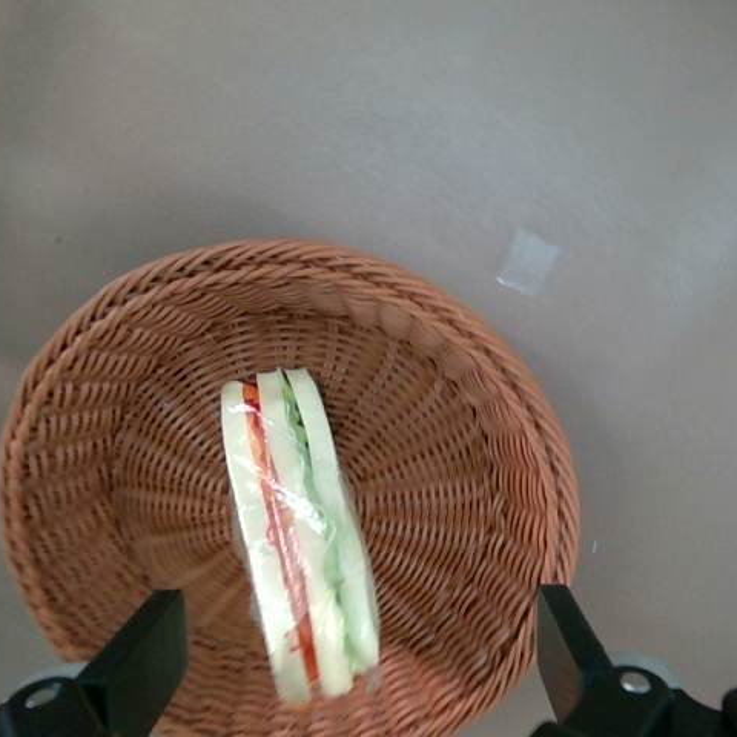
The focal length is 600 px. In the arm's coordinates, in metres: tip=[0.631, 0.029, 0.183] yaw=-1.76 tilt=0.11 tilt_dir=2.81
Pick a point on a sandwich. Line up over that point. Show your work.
Sandwich: at (303, 544)
Where the gripper would land: (382, 389)
Error right in the image ≈ -0.032 m
Error up in the image ≈ -0.046 m
Image right, in the arm's axes = (cos(yaw), sin(yaw)) = (cos(-1.76), sin(-1.76)) = (-0.188, -0.982)
Image up, in the arm's axes = (-sin(yaw), cos(yaw)) = (0.982, -0.188)
Move = error right × image right + error up × image up = -0.032 × (-0.188, -0.982) + (-0.046) × (0.982, -0.188) = (-0.039, 0.040) m
Target = tip + move = (0.631, 0.029) + (-0.039, 0.040) = (0.592, 0.069) m
Length of the move = √((-0.039)² + 0.040²) = 0.056 m
Already lined up (within 0.02 m)? 0.056 ≥ 0.02, so no
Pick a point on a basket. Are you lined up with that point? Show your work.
Basket: at (450, 441)
Where the gripper would land: (382, 389)
Error right in the image ≈ 0.038 m
Error up in the image ≈ -0.029 m
Image right, in the arm's axes = (cos(yaw), sin(yaw)) = (cos(-1.76), sin(-1.76)) = (-0.188, -0.982)
Image up, in the arm's axes = (-sin(yaw), cos(yaw)) = (0.982, -0.188)
Move = error right × image right + error up × image up = 0.038 × (-0.188, -0.982) + (-0.029) × (0.982, -0.188) = (-0.036, -0.032) m
Target = tip + move = (0.631, 0.029) + (-0.036, -0.032) = (0.595, -0.003) m
Length of the move = √((-0.036)² + (-0.032)²) = 0.048 m
Lined up (within 0.02 m)? 0.048 ≥ 0.02, so no
